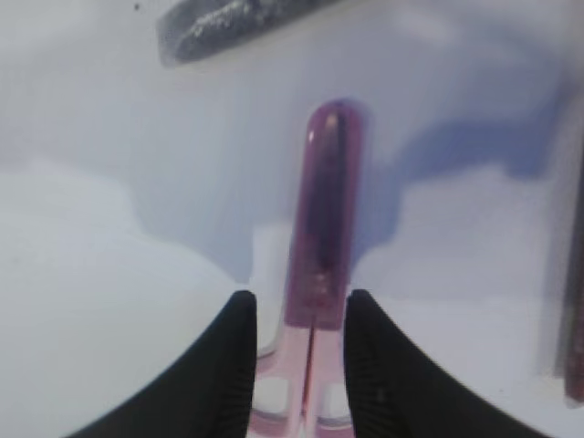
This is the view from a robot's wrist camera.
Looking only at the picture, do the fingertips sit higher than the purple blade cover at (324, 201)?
No.

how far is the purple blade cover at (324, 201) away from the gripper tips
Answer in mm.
About 34 mm.

